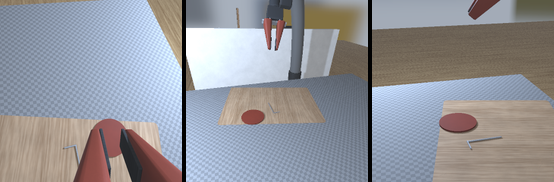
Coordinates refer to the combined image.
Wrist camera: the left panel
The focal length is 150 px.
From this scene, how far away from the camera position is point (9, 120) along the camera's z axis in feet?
1.22

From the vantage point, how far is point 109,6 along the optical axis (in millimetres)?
575

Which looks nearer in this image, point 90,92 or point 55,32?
point 90,92

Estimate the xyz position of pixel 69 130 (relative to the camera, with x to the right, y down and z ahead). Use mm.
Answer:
(-54, 99, 385)

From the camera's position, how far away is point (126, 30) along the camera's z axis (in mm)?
541

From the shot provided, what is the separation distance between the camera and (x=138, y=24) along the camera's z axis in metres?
0.56

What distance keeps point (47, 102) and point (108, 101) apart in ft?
0.55

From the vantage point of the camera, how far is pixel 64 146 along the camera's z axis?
36.9 cm

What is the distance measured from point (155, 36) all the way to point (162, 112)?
277 mm

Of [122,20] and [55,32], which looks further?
[122,20]

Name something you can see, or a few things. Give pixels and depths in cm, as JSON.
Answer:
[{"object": "coaster", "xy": [111, 135], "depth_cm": 39.2}, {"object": "hex key", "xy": [76, 151], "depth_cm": 36.6}]

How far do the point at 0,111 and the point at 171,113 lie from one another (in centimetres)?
46.4

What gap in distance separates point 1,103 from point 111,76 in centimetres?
31.0

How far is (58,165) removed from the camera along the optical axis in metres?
0.35

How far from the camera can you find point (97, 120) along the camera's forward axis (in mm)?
406

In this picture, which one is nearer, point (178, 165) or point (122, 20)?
point (178, 165)

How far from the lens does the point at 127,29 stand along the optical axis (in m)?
0.54

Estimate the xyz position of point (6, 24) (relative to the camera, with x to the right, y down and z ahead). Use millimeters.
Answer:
(-269, -210, 475)
